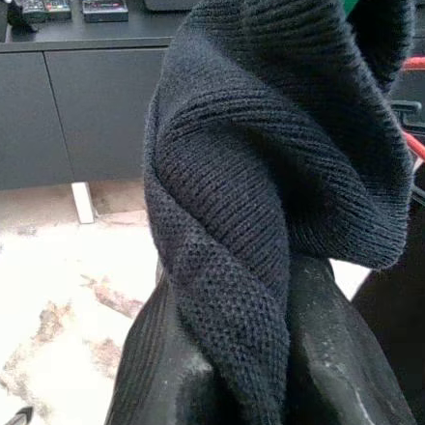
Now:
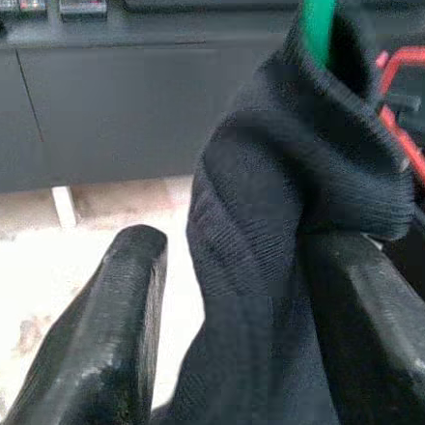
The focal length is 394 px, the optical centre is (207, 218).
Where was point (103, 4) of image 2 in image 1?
[124, 6]
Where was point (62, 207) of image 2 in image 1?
[81, 203]
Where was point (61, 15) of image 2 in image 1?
[84, 17]
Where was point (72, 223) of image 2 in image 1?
[90, 220]
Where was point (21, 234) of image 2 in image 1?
[42, 229]
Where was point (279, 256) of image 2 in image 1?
moved
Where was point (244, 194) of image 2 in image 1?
moved
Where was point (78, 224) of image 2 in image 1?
[96, 221]
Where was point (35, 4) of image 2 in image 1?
[59, 6]
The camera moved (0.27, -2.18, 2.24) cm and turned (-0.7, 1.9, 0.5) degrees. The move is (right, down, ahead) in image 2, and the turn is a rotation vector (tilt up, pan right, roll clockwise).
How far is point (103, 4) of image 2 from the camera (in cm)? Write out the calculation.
Match in image 1: (124, 6)
Lens distortion: small
With the camera's turn undone = (124, 6) rotated by (0.7, -1.9, -0.5) degrees = (108, -1)
Shift in x = 108 - 103 = 5 px, too small to triangulate
Depth by eye ≈ 79.1 cm
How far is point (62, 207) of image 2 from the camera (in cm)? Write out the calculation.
Match in image 1: (81, 203)
Lens distortion: small
With the camera's turn undone = (81, 203) rotated by (0.7, -1.9, -0.5) degrees = (66, 199)
Shift in y = 199 - 207 = -8 px, too small to triangulate
Depth by eye ≈ 103.5 cm
